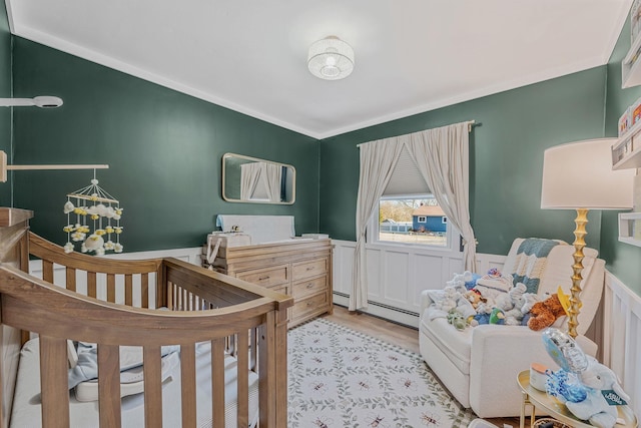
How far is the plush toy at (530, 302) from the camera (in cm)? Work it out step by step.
Endpoints: (527, 293), (527, 313)
Actual size: about 13.3 cm
Size in pixels = 313 - 293 = 20 px
Focal length: about 280 px
Depth = focal length * actual size / size in pixels = 280 * 13.3 / 20 = 186.2 cm
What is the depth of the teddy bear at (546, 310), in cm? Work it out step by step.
Endpoints: (527, 324), (561, 303)
Actual size: about 23.7 cm
Size in pixels = sqrt((561 - 527)^2 + (324 - 303)^2) = 40 px
Depth = focal length * actual size / size in pixels = 280 * 23.7 / 40 = 165.9 cm
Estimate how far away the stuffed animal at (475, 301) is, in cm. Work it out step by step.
Endpoints: (467, 290), (485, 311)
Actual size: about 21.2 cm
Size in pixels = sqrt((485 - 467)^2 + (311 - 290)^2) = 28 px
Depth = focal length * actual size / size in pixels = 280 * 21.2 / 28 = 212.0 cm
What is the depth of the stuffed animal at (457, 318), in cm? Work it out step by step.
Endpoints: (448, 312), (467, 326)
Actual size: about 17.1 cm
Size in pixels = sqrt((467 - 448)^2 + (326 - 312)^2) = 24 px
Depth = focal length * actual size / size in pixels = 280 * 17.1 / 24 = 199.5 cm
